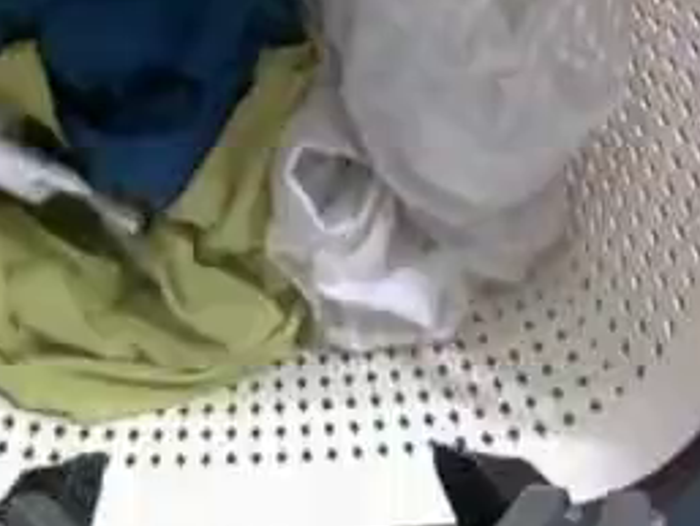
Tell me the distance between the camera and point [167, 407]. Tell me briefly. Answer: By my estimate, point [167, 407] is 47.8 cm from the camera.
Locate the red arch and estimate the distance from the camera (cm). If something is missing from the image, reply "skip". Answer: skip
